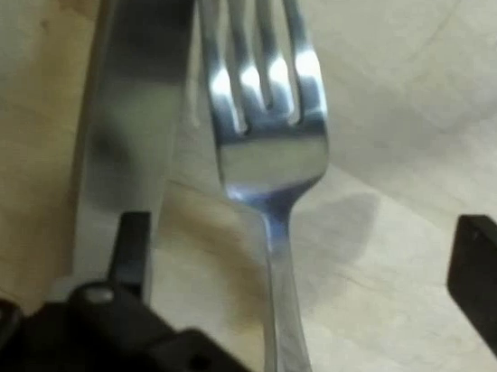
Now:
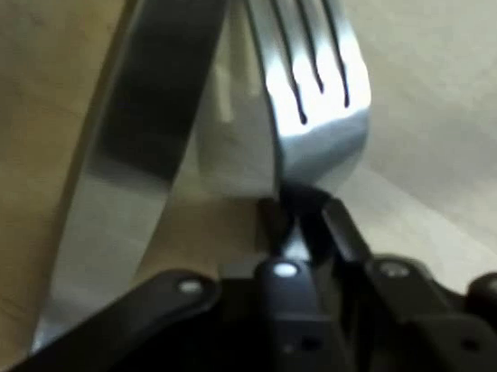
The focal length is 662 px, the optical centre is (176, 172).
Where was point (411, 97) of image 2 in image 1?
[343, 81]
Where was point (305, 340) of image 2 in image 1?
on the gripper
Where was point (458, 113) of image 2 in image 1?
[390, 95]
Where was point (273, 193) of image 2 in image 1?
moved
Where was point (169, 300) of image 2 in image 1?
on the gripper
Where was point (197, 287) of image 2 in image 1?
on the gripper
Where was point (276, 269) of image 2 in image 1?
on the gripper
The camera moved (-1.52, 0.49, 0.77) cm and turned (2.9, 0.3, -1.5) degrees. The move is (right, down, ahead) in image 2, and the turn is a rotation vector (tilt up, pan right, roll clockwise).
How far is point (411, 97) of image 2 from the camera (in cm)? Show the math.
In image 1: (343, 81)
Lens distortion: small
Corrected for the turn = (343, 81) rotated by (-2.9, -0.3, 1.5) degrees = (340, 119)
Disparity in x = 340 - 411 = -71 px
Pixels from centre = 340 - 176 = 164 px
Depth = (focal length * move right - pixels from centre * move ahead) / disparity = (662 * (-1.52) - 164 * 0.77) / (-71) = (-1006.24 - 126.28) / (-71) = -1132.52 / (-71) = 16.0 cm
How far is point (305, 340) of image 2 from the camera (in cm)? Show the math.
In image 1: it moves with the camera, so can't triangulate
Depth by eye: about 9.8 cm
